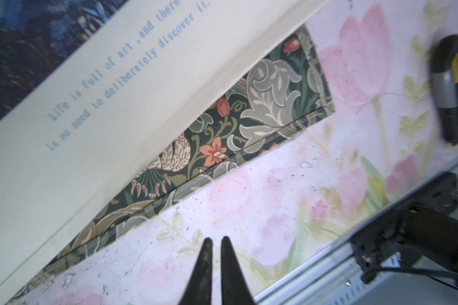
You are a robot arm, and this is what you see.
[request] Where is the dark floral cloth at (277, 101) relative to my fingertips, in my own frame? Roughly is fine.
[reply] 6cm to the right, 5cm up, 11cm forward
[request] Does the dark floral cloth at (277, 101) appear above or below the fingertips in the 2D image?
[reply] above
